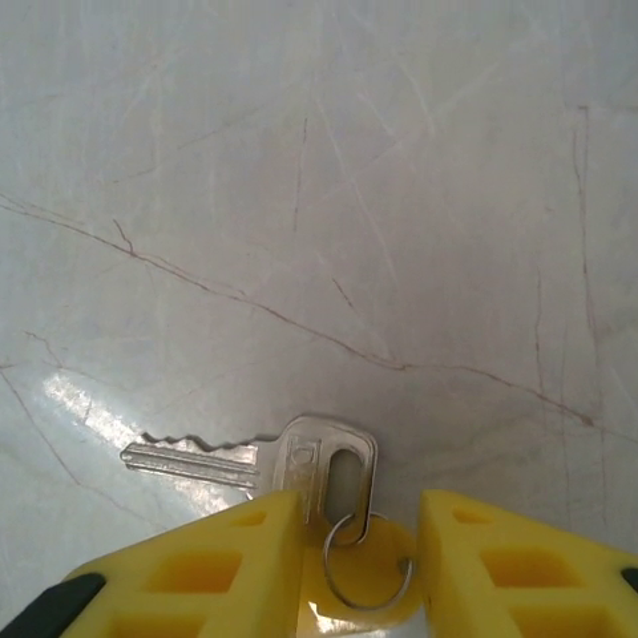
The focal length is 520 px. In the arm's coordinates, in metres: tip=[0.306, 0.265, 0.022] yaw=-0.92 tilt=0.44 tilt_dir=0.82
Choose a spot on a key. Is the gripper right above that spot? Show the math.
Key: at (259, 465)
Where the gripper would land: (362, 498)
Offset right in the image ≈ -0.021 m
Offset up in the image ≈ 0.006 m
Image right, in the arm's axes = (cos(yaw), sin(yaw)) = (cos(-0.92), sin(-0.92)) = (0.606, -0.796)
Image up, in the arm's axes = (-sin(yaw), cos(yaw)) = (0.796, 0.606)
Move = offset right * image right + offset up * image up = -0.021 * (0.606, -0.796) + 0.006 * (0.796, 0.606) = (-0.008, 0.020) m
New position = tip + move = (0.306, 0.265) + (-0.008, 0.020) = (0.298, 0.285) m
Length of the move = sqrt((-0.008)^2 + 0.020^2) = 0.022 m
Lined up (within 0.02 m)? 0.022 >= 0.02, so no
